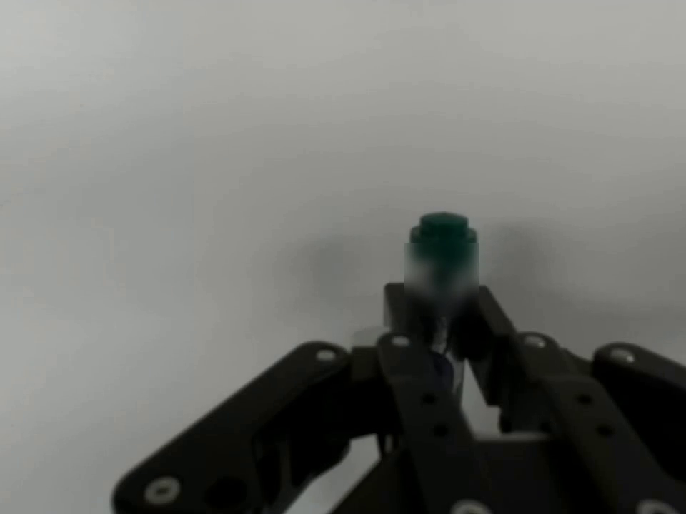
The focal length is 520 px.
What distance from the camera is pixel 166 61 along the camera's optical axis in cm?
19.2

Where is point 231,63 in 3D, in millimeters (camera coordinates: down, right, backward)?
(-70, -40, -191)

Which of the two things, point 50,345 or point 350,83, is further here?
point 50,345

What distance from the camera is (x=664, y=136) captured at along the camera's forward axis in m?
0.188

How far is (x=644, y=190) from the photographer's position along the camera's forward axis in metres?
0.193

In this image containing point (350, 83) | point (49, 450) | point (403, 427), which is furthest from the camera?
point (49, 450)

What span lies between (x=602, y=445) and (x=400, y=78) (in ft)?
0.467

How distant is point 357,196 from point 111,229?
9.9 centimetres

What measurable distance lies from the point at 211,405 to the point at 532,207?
15.6 centimetres

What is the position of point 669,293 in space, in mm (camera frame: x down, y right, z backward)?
(14, 126, -203)

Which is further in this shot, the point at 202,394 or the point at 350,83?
the point at 202,394

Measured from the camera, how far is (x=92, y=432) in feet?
0.769

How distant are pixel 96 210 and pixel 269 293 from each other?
0.247 ft

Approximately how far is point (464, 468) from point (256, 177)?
14.7cm

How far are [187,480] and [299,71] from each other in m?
0.148

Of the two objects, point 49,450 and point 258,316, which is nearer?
point 258,316

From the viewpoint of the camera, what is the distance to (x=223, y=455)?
8.9 centimetres

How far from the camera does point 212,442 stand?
0.092m

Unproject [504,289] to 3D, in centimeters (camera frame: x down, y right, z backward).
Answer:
(1.3, 6.4, -20.6)

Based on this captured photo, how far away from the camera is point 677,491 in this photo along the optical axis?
0.073 meters

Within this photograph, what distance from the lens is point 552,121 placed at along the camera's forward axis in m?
0.189

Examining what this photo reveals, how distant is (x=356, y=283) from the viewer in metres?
0.209

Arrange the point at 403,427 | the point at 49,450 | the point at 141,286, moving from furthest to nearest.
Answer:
the point at 49,450 → the point at 141,286 → the point at 403,427
